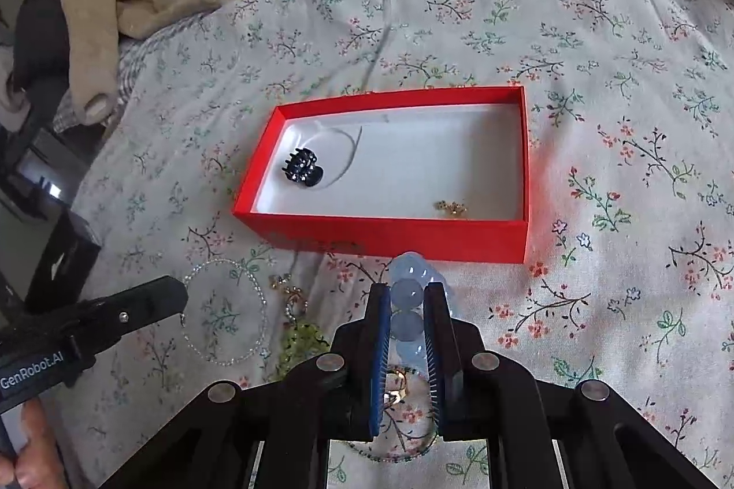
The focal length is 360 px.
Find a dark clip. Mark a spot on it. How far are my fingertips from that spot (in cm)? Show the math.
Where the fingertips would meet: at (410, 301), depth: about 12.9 cm
Dark clip: at (301, 168), depth: about 22.5 cm
Forward = object depth - fingertip depth = 22.5 - 12.9 = 9.6 cm
Right of the fingertips: about -7.0 cm
Down from the fingertips: about -5.9 cm
Straight-line distance = sqrt(forward^2 + right^2 + down^2) = sqrt(9.6^2 + (-7.0)^2 + (-5.9)^2) = 13.3 cm
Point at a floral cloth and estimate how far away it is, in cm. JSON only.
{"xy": [696, 241], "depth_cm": 17.4}
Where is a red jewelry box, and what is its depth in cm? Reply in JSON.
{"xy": [395, 155], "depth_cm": 22.4}
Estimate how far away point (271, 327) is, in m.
0.230
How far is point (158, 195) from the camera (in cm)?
32.8
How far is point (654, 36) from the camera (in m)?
0.279
